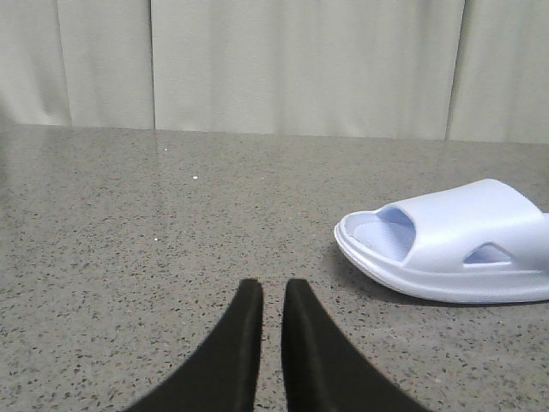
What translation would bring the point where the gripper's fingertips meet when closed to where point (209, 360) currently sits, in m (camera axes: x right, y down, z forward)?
(-0.011, -0.003, -0.042)

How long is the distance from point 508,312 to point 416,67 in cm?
42.3

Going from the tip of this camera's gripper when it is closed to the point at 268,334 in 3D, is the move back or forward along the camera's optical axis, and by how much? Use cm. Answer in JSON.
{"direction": "forward", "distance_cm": 12.2}

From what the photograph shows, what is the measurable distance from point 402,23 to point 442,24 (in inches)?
2.13

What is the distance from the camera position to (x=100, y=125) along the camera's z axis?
2.045ft

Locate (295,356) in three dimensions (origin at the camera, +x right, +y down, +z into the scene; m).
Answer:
(0.004, 0.035, 0.088)

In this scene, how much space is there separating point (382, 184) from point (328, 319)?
1.265ft

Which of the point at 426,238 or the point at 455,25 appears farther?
the point at 455,25

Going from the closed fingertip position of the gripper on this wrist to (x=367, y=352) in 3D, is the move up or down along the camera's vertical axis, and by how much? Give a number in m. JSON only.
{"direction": "down", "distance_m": 0.055}

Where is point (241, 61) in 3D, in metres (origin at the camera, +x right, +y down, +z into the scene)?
(-0.047, -0.177, 0.589)

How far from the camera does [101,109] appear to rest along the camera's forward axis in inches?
24.14

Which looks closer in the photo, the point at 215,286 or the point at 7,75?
the point at 215,286

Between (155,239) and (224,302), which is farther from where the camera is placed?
(155,239)

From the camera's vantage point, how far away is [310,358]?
3.00 inches

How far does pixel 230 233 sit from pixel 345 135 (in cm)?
34.8

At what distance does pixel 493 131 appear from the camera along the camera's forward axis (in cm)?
64.4

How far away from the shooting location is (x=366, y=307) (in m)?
0.264

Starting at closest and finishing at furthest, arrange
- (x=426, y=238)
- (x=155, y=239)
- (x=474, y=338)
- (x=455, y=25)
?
(x=474, y=338)
(x=426, y=238)
(x=155, y=239)
(x=455, y=25)

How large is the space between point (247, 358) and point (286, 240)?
26.2 centimetres

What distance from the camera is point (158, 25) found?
565 millimetres

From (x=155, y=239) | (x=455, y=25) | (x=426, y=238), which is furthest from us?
(x=455, y=25)

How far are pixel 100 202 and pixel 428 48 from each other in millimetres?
474

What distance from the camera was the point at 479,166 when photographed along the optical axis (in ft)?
1.742

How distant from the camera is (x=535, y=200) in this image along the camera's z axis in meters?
0.441

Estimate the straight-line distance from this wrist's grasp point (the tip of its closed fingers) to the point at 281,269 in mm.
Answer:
184

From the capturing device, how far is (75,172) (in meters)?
0.455

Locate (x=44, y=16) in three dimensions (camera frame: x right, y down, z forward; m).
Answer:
(-0.306, -0.228, 0.566)
